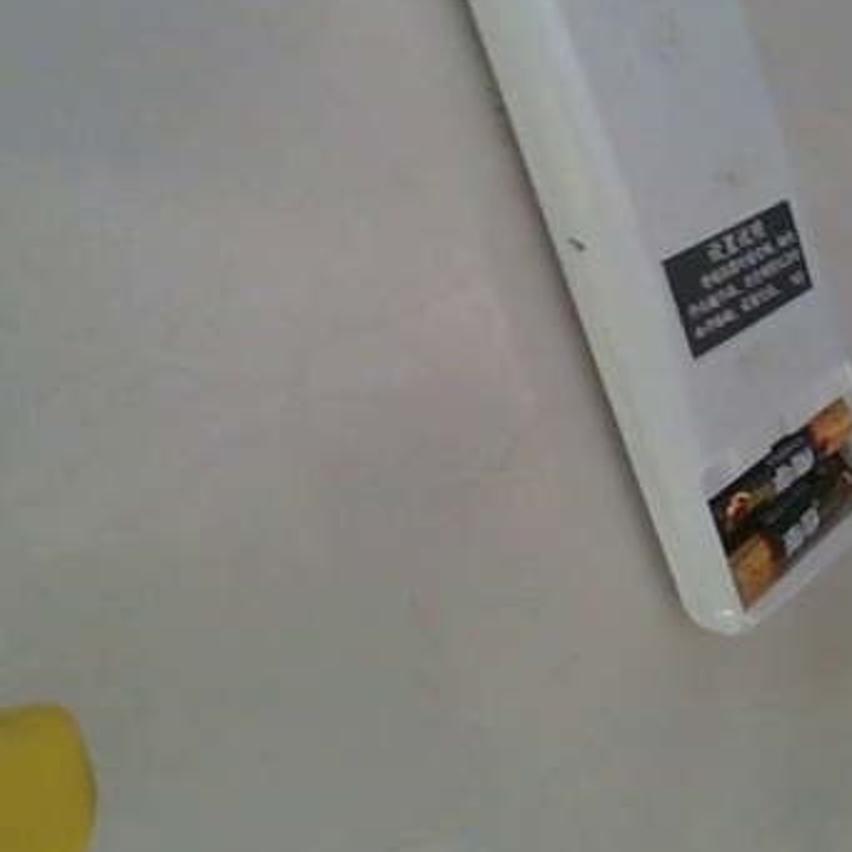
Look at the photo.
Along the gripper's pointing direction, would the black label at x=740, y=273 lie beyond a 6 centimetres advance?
yes
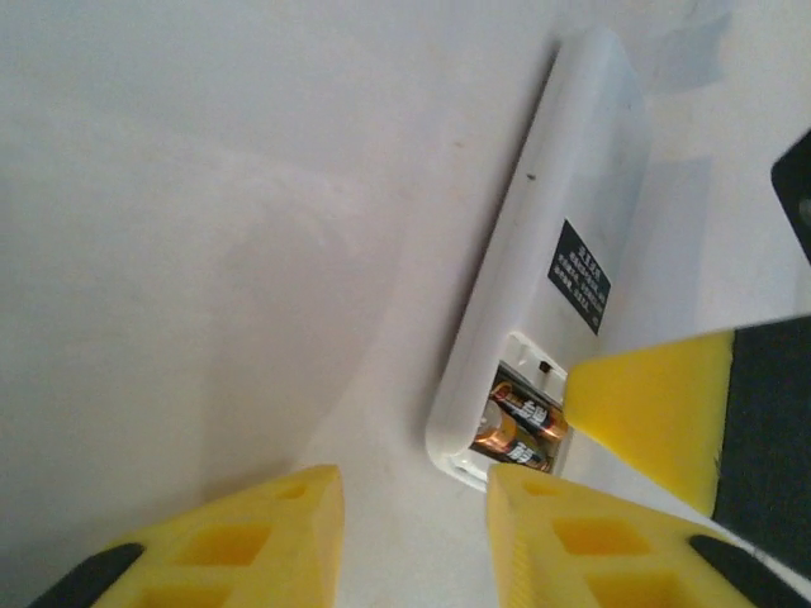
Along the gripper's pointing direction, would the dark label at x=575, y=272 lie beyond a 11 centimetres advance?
no
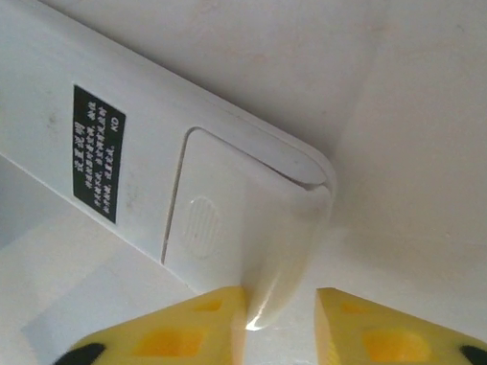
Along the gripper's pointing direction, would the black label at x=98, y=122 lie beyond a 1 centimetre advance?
yes
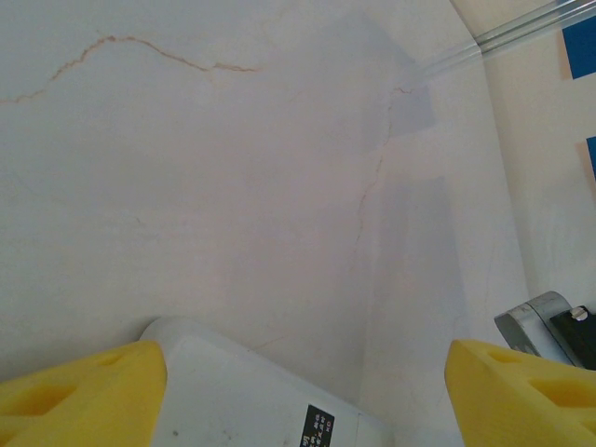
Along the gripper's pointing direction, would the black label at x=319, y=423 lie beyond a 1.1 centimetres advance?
yes
